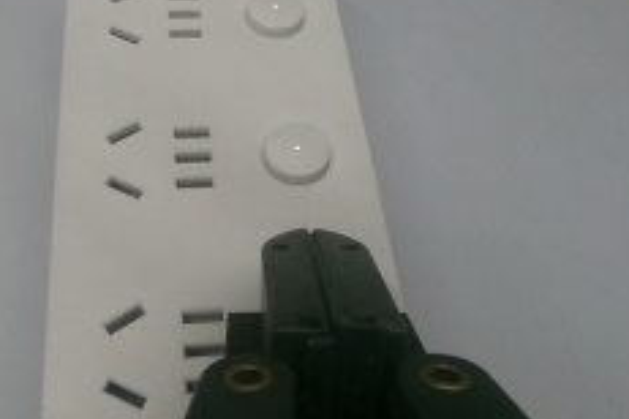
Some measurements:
The strip is where the round buttons has to end up. Which way does it move, left or right?
Left.
Is one of the round buttons too wide for the fingers, given they open to 40 millimeters? True or false?
False.
